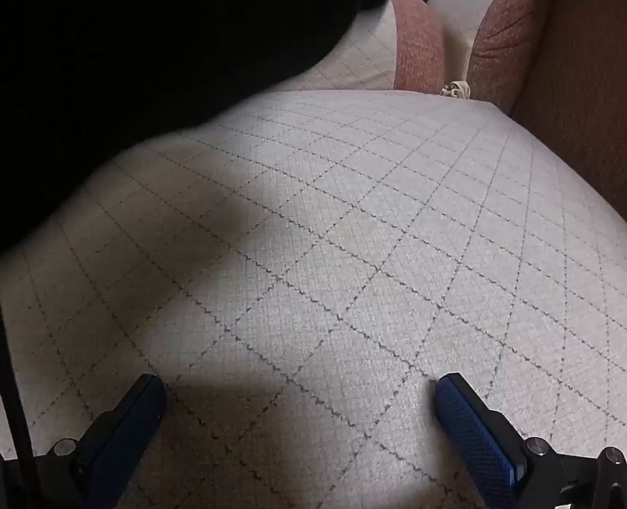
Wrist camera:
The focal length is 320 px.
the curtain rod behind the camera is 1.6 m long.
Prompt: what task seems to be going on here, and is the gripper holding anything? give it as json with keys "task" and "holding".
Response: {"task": "unclear, the open gripper is over a quilted surface", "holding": null}

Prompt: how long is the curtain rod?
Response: 1.6 m

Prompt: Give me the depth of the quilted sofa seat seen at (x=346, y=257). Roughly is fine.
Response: 17 cm or so.

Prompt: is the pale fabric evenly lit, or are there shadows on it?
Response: there are shadows on it

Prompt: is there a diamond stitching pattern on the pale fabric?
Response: yes, there is

